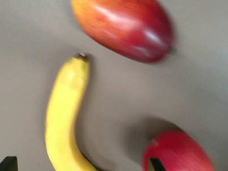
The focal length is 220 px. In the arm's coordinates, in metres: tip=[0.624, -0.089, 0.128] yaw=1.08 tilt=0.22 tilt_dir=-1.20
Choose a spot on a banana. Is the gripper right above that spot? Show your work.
Banana: pixel (69, 128)
Where the gripper would land: (103, 106)
Error right in the picture ~ -0.040 m
Error up in the picture ~ -0.019 m
Picture right, in the arm's axes = (cos(yaw), sin(yaw)) = (cos(1.08), sin(1.08)) = (0.471, 0.882)
Picture up, in the arm's axes = (-sin(yaw), cos(yaw)) = (-0.882, 0.471)
Move = error right * picture right + error up * picture up = -0.040 * (0.471, 0.882) + (-0.019) * (-0.882, 0.471) = (-0.002, -0.044) m
Target = tip + move = (0.624, -0.089) + (-0.002, -0.044) = (0.622, -0.133) m
Length of the move = sqrt((-0.002)**2 + (-0.044)**2) = 0.044 m
Lined up (within 0.02 m)? 0.044 >= 0.02, so no
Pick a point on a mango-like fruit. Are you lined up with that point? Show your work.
Mango-like fruit: pixel (123, 19)
Where the gripper would land: (103, 106)
Error right in the picture ~ 0.027 m
Error up in the picture ~ 0.109 m
Picture right, in the arm's axes = (cos(yaw), sin(yaw)) = (cos(1.08), sin(1.08)) = (0.471, 0.882)
Picture up, in the arm's axes = (-sin(yaw), cos(yaw)) = (-0.882, 0.471)
Move = error right * picture right + error up * picture up = 0.027 * (0.471, 0.882) + 0.109 * (-0.882, 0.471) = (-0.083, 0.075) m
Target = tip + move = (0.624, -0.089) + (-0.083, 0.075) = (0.541, -0.014) m
Length of the move = sqrt((-0.083)**2 + 0.075**2) = 0.112 m
Lined up (within 0.02 m)? 0.112 >= 0.02, so no
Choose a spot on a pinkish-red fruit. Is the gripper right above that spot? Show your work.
Pinkish-red fruit: pixel (180, 162)
Where the gripper would land: (103, 106)
Error right in the picture ~ 0.088 m
Error up in the picture ~ -0.036 m
Picture right, in the arm's axes = (cos(yaw), sin(yaw)) = (cos(1.08), sin(1.08)) = (0.471, 0.882)
Picture up, in the arm's axes = (-sin(yaw), cos(yaw)) = (-0.882, 0.471)
Move = error right * picture right + error up * picture up = 0.088 * (0.471, 0.882) + (-0.036) * (-0.882, 0.471) = (0.073, 0.061) m
Target = tip + move = (0.624, -0.089) + (0.073, 0.061) = (0.697, -0.028) m
Length of the move = sqrt(0.073**2 + 0.061**2) = 0.095 m
Lined up (within 0.02 m)? 0.095 >= 0.02, so no
